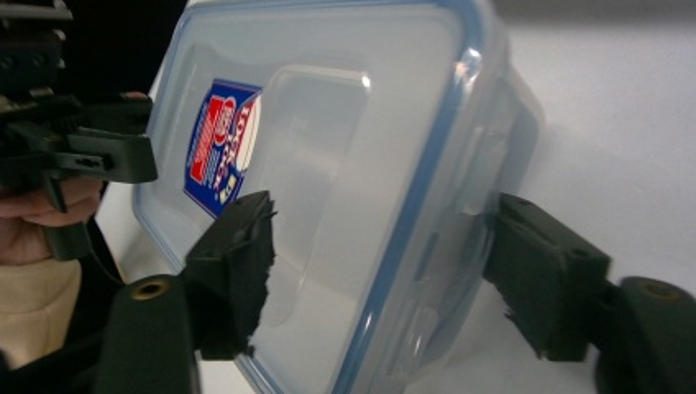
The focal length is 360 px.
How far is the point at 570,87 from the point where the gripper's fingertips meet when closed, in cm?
9.1

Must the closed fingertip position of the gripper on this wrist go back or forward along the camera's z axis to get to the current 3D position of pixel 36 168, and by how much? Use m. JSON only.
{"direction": "forward", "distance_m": 0.066}

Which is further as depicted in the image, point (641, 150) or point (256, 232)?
point (641, 150)

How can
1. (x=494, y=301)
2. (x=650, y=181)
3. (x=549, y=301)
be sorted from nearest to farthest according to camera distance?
(x=549, y=301) < (x=650, y=181) < (x=494, y=301)

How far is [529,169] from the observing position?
13.5 centimetres

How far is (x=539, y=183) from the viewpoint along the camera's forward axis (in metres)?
0.132

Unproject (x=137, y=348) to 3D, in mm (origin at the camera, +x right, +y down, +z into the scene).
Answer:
(-32, 23, 54)

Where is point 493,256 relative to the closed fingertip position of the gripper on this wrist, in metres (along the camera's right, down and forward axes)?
(0.028, 0.009, -0.022)

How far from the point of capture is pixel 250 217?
83mm

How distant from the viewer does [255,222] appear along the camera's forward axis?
0.082 metres

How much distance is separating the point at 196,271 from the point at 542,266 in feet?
0.226

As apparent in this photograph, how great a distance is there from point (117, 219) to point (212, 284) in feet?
1.376

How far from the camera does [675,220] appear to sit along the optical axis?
0.106 m

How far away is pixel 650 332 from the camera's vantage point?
0.180 ft

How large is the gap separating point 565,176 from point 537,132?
0.064 ft

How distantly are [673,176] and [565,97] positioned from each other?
0.144 ft

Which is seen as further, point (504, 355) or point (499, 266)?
point (504, 355)

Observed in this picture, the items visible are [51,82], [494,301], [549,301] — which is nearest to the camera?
[549,301]

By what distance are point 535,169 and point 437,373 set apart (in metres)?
0.088

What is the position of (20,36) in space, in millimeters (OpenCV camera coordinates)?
(-200, -98, 217)

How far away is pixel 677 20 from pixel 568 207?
7.0 cm

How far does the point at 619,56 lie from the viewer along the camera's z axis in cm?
12.5

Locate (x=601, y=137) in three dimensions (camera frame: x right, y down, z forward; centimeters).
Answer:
(8.8, -2.1, 12.3)

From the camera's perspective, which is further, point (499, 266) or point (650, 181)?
point (650, 181)

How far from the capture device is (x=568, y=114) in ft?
0.431

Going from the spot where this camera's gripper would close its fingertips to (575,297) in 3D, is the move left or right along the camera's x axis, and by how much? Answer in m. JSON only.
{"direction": "right", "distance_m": 0.035}

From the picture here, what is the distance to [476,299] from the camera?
0.448 feet
